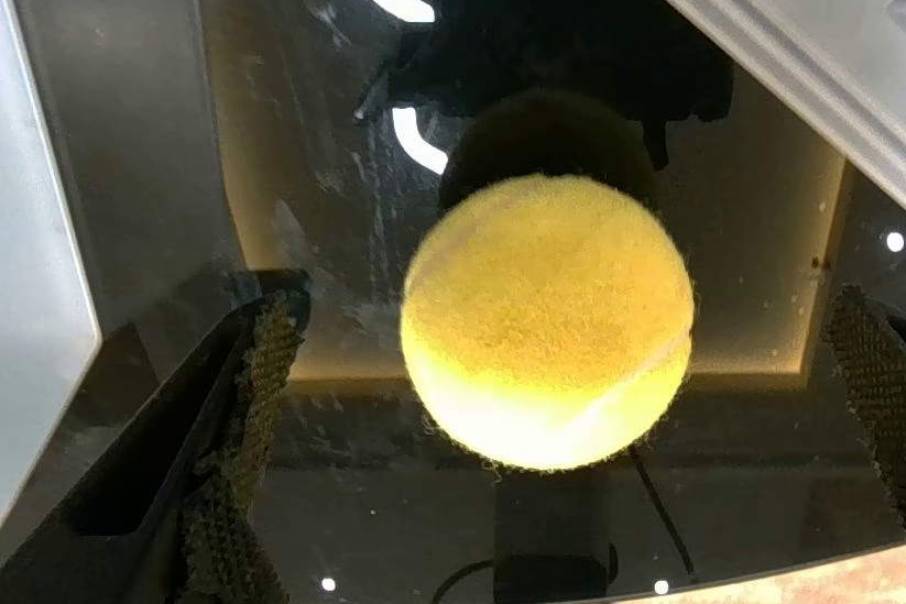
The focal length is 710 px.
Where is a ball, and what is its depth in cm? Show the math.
Position in the image: (549, 317)
Edge pixels: (400, 311), (690, 335)
Size in pixels = sqrt((690 - 400)^2 + (335 - 311)^2) = 291 px
True size: about 6.0 cm
Depth = focal length * true size / size in pixels = 710 * 6.0 / 291 = 14.6 cm
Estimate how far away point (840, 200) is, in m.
0.18
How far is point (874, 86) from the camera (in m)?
0.15
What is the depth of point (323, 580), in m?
0.28
